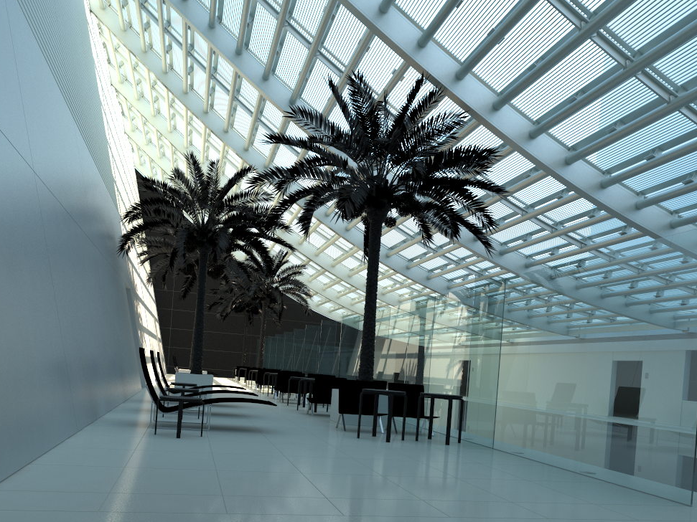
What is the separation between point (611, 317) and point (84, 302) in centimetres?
789

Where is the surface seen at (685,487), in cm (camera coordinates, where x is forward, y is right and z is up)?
(565, 320, -212)

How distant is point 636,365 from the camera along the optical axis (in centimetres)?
662

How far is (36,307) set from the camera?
22.1 ft

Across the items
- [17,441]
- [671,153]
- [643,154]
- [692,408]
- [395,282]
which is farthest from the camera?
[395,282]

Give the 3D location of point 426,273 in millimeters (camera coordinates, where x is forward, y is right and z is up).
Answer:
(25570, 3127, -524)

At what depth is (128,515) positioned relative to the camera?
3764 mm

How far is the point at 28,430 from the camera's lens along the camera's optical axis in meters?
5.47

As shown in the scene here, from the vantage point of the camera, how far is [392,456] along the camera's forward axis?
757cm

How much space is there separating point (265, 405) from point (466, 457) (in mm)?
8586

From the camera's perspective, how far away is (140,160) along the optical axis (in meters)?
40.6

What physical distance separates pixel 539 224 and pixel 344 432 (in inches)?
362

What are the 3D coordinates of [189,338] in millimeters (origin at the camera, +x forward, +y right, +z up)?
(40935, -10490, -5081)

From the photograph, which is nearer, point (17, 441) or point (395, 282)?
point (17, 441)

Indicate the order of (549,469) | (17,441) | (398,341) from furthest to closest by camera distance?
(398,341), (549,469), (17,441)

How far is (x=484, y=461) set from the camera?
7.73 metres

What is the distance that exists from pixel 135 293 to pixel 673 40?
723 inches

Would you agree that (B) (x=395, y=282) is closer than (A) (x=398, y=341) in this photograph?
No

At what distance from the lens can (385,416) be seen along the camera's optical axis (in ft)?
38.9

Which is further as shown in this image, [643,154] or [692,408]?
[643,154]

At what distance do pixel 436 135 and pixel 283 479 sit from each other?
28.9ft

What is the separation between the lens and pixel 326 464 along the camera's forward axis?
6468mm

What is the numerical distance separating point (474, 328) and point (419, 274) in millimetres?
16027
